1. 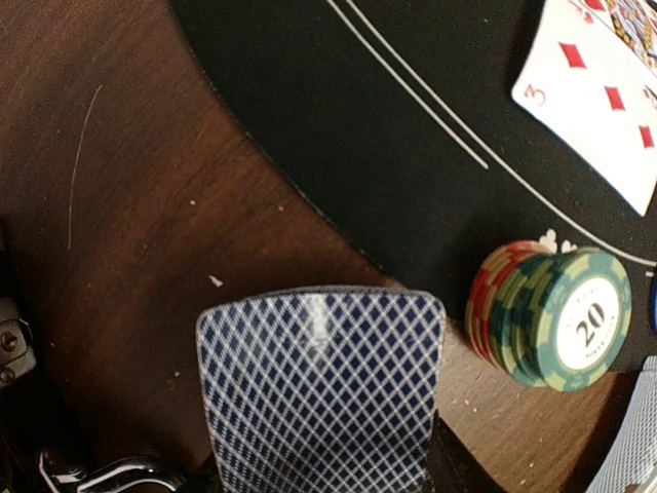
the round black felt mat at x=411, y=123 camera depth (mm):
95
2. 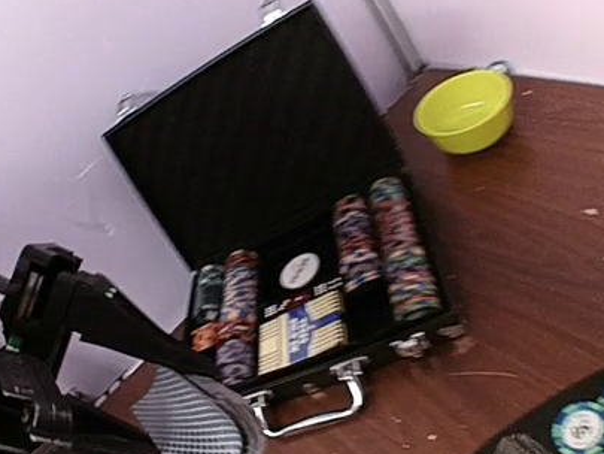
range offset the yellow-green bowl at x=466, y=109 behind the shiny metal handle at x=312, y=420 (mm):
157
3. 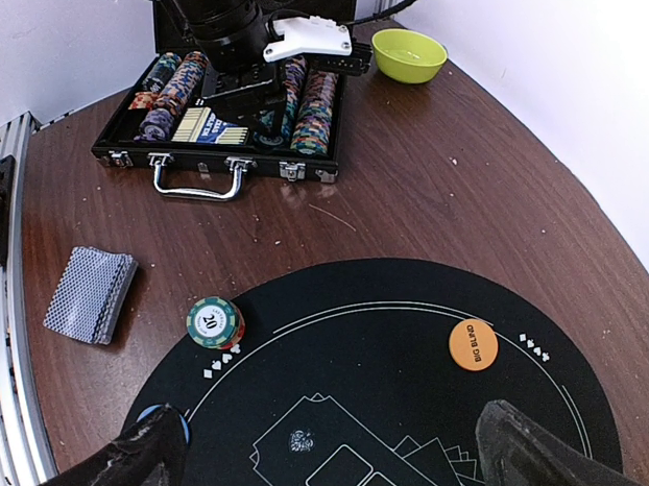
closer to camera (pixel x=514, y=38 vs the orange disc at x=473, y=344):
orange disc at x=473, y=344
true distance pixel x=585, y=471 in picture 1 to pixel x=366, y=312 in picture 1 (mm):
163
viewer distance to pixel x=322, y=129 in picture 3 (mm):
362
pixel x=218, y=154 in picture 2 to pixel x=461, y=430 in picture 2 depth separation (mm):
229
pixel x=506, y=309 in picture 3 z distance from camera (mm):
312
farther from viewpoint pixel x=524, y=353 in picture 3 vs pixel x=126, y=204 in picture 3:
pixel x=126, y=204 in picture 3
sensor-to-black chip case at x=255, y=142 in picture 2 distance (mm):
563
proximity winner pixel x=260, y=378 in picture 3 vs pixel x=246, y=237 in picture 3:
pixel x=260, y=378 in picture 3
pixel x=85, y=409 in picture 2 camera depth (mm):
218
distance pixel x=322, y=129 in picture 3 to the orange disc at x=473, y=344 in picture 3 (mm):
260
